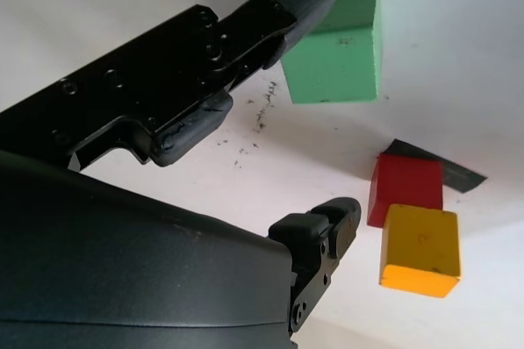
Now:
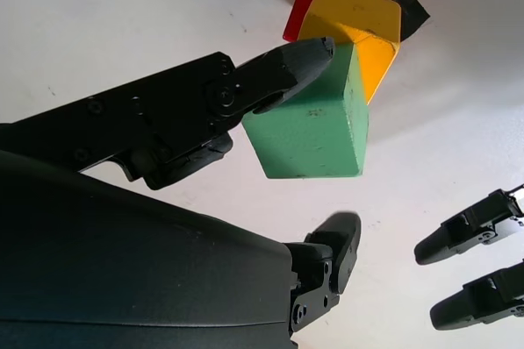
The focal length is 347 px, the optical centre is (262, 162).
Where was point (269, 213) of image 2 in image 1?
[379, 290]
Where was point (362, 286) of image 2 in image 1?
[486, 334]
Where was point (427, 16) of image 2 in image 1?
[485, 178]
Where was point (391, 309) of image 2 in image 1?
out of view
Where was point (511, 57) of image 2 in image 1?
out of view
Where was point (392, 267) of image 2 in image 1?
[513, 322]
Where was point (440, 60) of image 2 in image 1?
[506, 198]
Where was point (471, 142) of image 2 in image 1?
out of view
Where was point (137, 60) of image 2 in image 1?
[247, 213]
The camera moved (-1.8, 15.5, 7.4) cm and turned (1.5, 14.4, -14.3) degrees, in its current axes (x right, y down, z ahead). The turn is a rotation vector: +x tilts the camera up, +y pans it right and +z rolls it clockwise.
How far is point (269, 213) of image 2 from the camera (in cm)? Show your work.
In image 1: (379, 290)
Lens distortion: small
Without the rotation = (379, 290) rotated by (-1.5, -14.4, 14.3) degrees = (255, 309)
Parallax in y = 309 − 213 = 96 px
Pixels from centre = 309 − 162 = 147 px
Depth = (focal length × move down − pixels from centre × move ahead) ÷ parallax = (347 × 15.5 − 147 × 7.4) ÷ 96 = (5378.5 − 1087.8) ÷ 96 = 4290.7 ÷ 96 = 44.7 cm
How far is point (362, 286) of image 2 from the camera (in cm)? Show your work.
In image 1: (486, 334)
Lens distortion: small
Without the rotation = (486, 334) rotated by (-1.5, -14.4, 14.3) degrees = (337, 363)
Parallax in y = 363 − 286 = 77 px
Pixels from centre = 363 − 162 = 201 px
Depth = (focal length × move down − pixels from centre × move ahead) ÷ parallax = (347 × 15.5 − 201 × 7.4) ÷ 77 = (5378.5 − 1487.4) ÷ 77 = 3891.1 ÷ 77 = 50.5 cm
